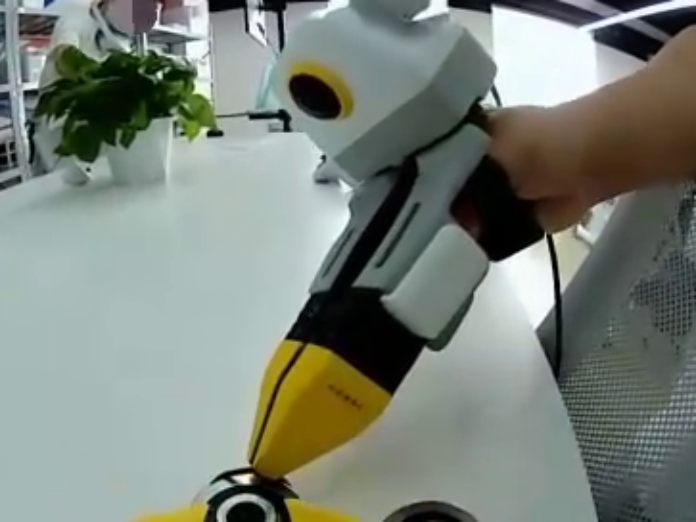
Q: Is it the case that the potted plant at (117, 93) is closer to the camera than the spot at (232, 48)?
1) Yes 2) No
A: 1)
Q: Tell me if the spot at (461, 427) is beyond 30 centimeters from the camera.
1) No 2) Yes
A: 1)
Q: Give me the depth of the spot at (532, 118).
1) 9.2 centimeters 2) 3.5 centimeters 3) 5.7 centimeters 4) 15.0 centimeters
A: 4)
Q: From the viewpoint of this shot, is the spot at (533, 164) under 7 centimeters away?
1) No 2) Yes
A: 1)
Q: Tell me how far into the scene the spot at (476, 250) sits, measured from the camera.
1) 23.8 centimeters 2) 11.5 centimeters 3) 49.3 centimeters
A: 2)
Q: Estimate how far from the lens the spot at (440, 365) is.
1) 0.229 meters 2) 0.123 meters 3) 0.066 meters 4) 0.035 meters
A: 1)
